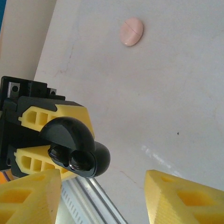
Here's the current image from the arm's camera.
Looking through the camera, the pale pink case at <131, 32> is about 327 millimeters away.
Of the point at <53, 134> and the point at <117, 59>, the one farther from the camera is the point at <117, 59>.
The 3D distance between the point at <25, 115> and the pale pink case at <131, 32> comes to 253 millimeters.
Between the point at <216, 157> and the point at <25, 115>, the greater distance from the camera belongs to the point at <216, 157>.
